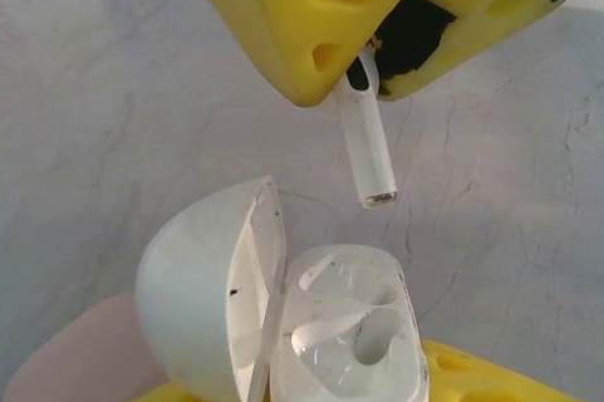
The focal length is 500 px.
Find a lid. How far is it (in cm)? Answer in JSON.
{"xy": [209, 284], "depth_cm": 5.6}
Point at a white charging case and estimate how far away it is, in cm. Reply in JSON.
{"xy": [320, 331], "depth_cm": 6.9}
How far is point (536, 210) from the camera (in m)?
0.238
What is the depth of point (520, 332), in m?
0.192
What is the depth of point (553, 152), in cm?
26.7
